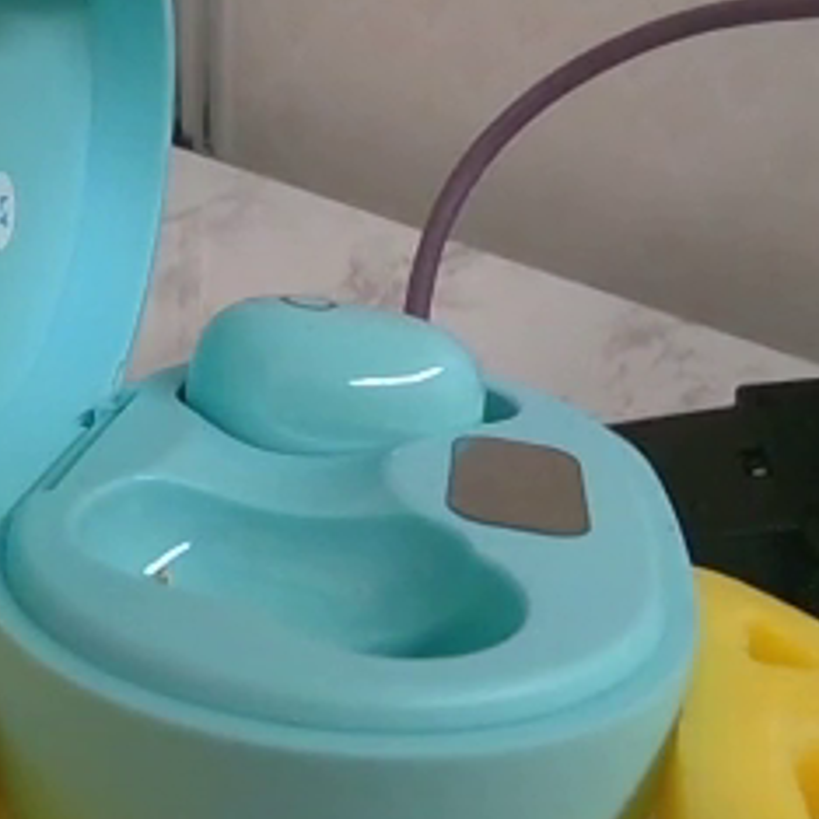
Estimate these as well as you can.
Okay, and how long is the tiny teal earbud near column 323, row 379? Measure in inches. 0.8
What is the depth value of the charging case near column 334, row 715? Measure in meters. 0.058
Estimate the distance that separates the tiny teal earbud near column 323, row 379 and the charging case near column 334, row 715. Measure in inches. 1.4
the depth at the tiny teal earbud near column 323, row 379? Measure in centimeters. 9.2
